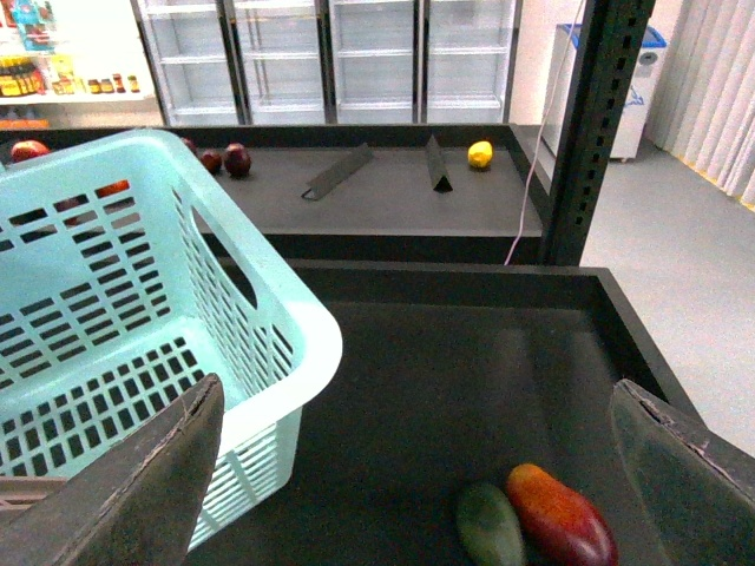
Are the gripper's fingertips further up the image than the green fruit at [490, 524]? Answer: yes
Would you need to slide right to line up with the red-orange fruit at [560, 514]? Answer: yes
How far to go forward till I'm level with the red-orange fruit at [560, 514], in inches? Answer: 7.7
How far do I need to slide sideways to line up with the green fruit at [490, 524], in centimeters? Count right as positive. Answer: +9.6
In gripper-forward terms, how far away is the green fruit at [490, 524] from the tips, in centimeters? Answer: 19.0
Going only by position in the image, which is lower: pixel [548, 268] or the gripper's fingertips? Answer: the gripper's fingertips
